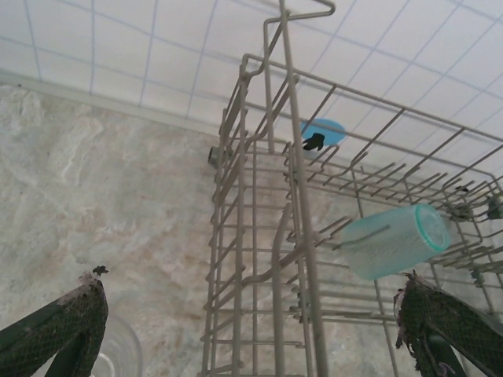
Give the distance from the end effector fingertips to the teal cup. about 283 millimetres
